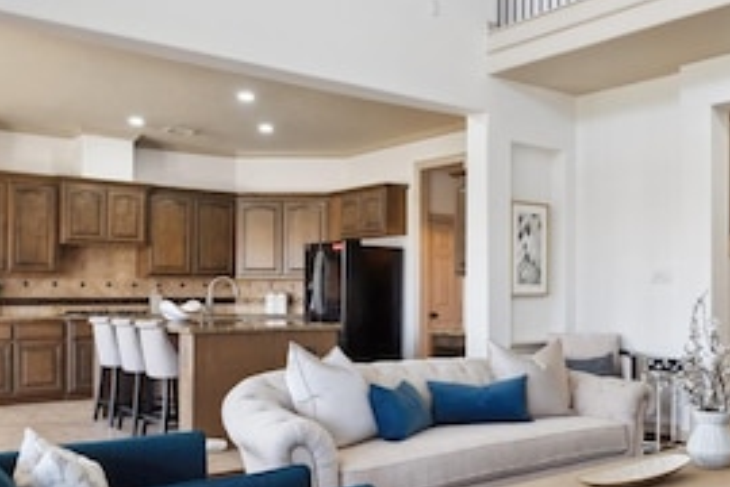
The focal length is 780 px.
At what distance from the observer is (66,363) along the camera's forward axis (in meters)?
9.00

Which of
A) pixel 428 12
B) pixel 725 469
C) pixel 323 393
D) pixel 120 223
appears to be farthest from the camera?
pixel 120 223

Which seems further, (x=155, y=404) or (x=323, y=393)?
(x=155, y=404)

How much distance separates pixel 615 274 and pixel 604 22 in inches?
87.8

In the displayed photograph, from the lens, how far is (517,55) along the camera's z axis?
602 centimetres

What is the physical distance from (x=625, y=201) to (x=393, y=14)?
97.1 inches

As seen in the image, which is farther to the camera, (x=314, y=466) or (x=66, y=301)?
(x=66, y=301)

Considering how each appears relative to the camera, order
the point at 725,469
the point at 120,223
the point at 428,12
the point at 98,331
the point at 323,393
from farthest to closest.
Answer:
1. the point at 120,223
2. the point at 98,331
3. the point at 428,12
4. the point at 323,393
5. the point at 725,469

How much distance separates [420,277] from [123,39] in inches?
192

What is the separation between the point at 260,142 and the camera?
32.7 feet

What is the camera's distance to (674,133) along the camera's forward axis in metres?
6.11

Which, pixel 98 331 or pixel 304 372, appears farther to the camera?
pixel 98 331

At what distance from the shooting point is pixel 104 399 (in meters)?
7.65

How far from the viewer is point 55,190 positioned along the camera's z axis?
9.37m

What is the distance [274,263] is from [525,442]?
23.0 ft

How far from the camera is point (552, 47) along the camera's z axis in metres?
5.71

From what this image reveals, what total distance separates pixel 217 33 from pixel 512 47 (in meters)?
2.27

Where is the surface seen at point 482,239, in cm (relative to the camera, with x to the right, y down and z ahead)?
(97, -3, 625)

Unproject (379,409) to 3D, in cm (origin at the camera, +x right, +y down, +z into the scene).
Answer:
(9, 80, 376)

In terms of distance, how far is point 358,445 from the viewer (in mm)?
3638

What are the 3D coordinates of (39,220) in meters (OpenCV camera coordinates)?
(-3.45, -0.22, 9.28)

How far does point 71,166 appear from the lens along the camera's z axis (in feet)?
32.1

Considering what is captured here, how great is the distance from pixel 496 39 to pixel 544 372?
119 inches
